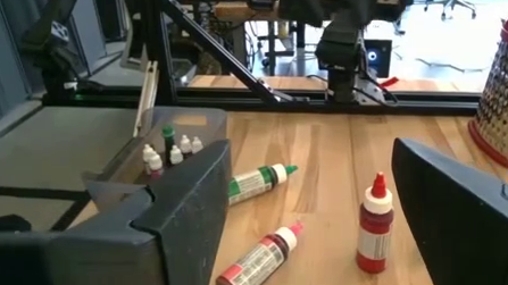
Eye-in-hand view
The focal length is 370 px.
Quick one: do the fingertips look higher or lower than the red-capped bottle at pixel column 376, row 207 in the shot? higher
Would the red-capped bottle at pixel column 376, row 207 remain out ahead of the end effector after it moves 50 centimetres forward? no
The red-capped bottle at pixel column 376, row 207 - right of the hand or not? yes
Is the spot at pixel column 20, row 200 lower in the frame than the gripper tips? yes
